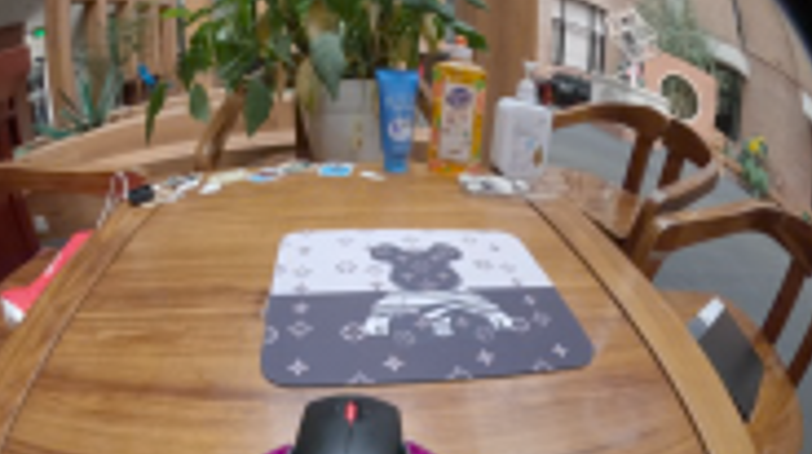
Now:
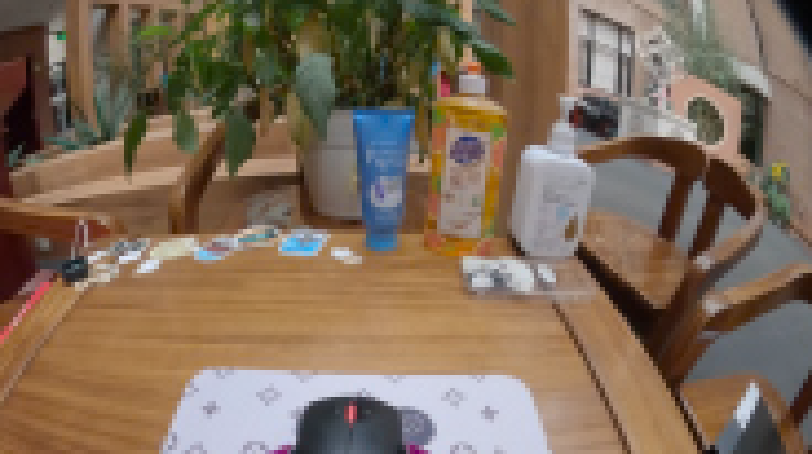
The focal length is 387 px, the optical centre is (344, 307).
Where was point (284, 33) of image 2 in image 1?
[294, 15]
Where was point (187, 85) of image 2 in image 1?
[204, 61]
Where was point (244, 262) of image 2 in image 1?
[292, 183]
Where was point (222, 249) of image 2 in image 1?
[271, 174]
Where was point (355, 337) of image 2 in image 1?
[393, 214]
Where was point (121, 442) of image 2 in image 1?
[234, 278]
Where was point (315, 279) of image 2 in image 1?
[353, 188]
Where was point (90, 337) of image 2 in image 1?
[176, 230]
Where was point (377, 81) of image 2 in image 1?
[372, 57]
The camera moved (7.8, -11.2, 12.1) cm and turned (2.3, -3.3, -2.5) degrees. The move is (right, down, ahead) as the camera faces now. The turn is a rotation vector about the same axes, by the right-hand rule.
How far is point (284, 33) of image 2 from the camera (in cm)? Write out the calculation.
In image 1: (294, 15)
Lens distortion: too large to triangulate
Estimated depth ≈ 65.4 cm
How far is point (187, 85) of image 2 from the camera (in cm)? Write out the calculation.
In image 1: (204, 61)
Lens distortion: too large to triangulate
Estimated depth ≈ 81.4 cm
